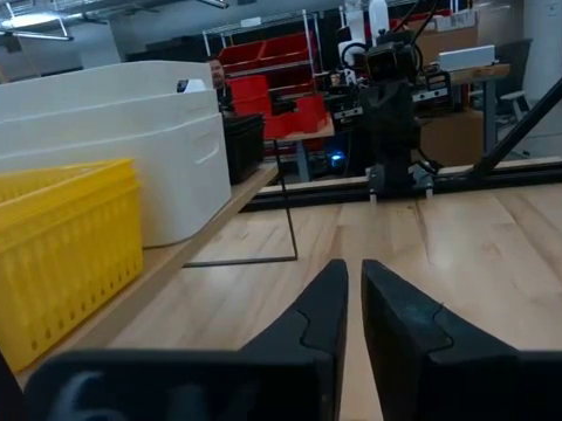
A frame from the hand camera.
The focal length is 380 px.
my fingertips and the yellow basket at (45,240), less than 3 inches apart? (yes/no) No
